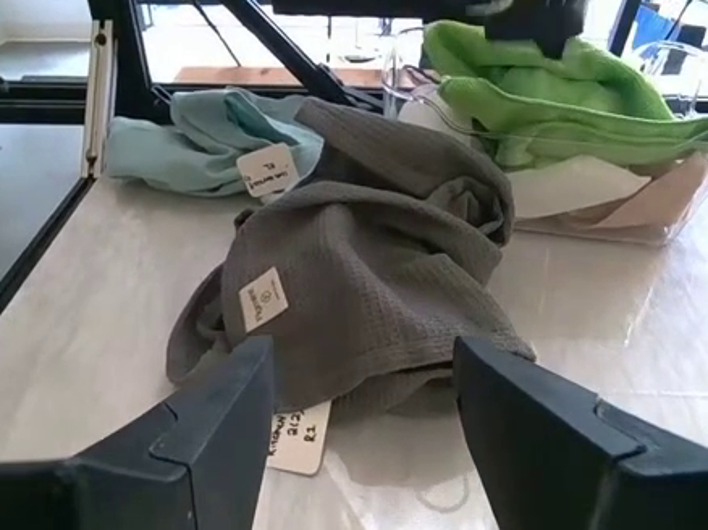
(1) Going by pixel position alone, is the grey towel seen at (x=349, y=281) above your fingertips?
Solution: yes
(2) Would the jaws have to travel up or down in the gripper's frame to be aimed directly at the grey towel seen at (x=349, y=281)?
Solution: down
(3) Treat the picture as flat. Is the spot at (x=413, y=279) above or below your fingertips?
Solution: above
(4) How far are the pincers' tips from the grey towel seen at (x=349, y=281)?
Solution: 6.1 in
